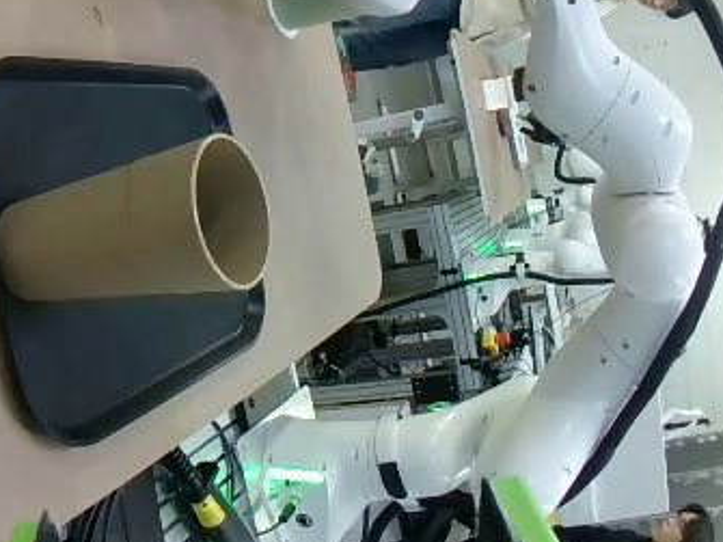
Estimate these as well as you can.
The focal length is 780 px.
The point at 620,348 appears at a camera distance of 30 inches.
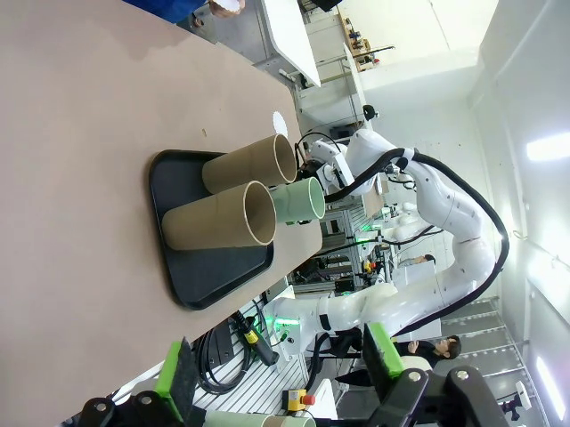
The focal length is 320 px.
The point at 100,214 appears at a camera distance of 14 inches.
